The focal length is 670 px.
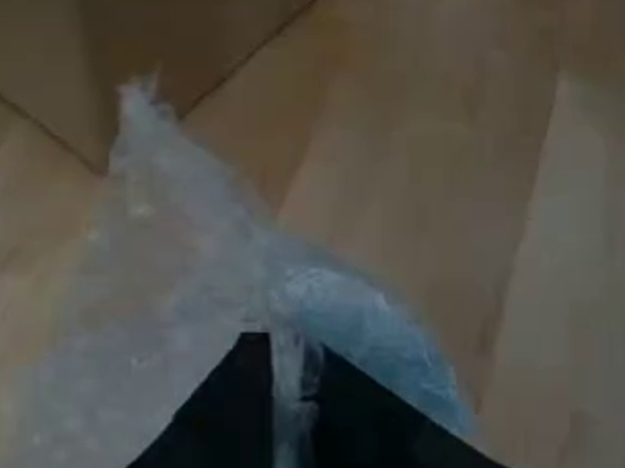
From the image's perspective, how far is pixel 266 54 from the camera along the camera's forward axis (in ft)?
1.448

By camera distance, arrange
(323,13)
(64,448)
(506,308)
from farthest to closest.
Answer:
1. (323,13)
2. (506,308)
3. (64,448)

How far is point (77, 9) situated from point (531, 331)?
0.275m

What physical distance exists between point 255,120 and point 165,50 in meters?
0.087

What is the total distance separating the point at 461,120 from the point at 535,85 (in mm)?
59

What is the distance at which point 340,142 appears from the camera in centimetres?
41.2

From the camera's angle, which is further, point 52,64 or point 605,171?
point 605,171

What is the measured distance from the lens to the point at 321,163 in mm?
403

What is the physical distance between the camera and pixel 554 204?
40.7 cm

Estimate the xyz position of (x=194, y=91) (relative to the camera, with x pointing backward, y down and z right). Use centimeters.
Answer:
(-39.6, -8.6, -7.2)

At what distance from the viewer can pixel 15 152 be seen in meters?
0.382

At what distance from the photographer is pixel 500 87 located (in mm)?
448

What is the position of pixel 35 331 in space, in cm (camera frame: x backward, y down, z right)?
(-33.1, 5.1, -14.5)

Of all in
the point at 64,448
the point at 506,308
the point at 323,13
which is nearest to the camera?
the point at 64,448

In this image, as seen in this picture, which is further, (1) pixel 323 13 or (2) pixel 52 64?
(1) pixel 323 13

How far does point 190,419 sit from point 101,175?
333 mm

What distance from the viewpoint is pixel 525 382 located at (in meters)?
0.351

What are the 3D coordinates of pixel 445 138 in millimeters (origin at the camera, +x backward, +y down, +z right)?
(-423, -58, 78)

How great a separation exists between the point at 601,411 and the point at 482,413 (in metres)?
0.059

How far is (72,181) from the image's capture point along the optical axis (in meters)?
0.378

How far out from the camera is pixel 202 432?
0.227ft

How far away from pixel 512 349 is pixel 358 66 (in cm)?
20.2
